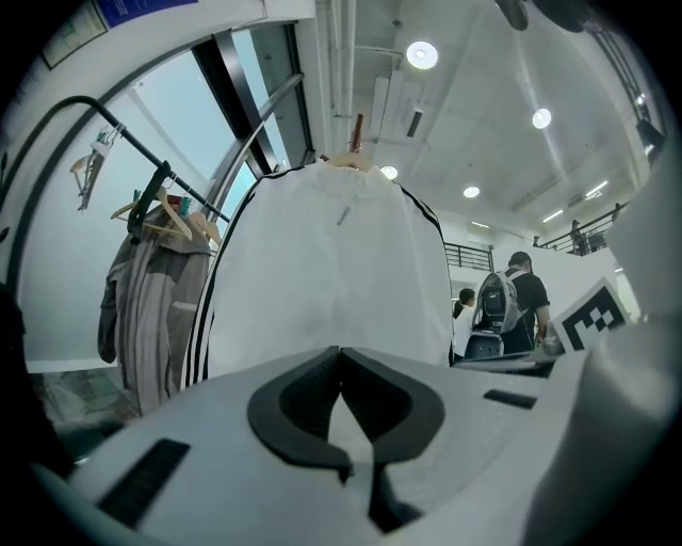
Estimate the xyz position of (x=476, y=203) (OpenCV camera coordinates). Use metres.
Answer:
(5.200, -2.510, 4.824)

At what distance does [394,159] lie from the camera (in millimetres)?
4186

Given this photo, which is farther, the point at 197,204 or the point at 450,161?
the point at 450,161

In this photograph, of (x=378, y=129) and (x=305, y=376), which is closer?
(x=305, y=376)

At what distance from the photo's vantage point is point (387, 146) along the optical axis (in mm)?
3793

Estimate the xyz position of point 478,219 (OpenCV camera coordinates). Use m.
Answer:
(5.802, -2.086, 5.386)

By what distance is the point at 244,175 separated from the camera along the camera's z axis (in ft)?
4.305

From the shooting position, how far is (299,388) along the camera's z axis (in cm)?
6.6

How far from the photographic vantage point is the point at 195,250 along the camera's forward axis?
437mm

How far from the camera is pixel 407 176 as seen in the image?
4.737m

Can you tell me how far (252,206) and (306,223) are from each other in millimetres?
119

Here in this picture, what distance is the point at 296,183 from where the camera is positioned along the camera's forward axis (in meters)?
0.329

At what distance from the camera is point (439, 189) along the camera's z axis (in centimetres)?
489.1

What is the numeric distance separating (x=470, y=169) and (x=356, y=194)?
234.01 inches

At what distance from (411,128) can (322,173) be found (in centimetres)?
379.0

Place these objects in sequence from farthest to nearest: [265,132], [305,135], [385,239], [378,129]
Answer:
[378,129] → [305,135] → [265,132] → [385,239]

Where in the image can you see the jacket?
(329, 277)

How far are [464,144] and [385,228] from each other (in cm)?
534.4
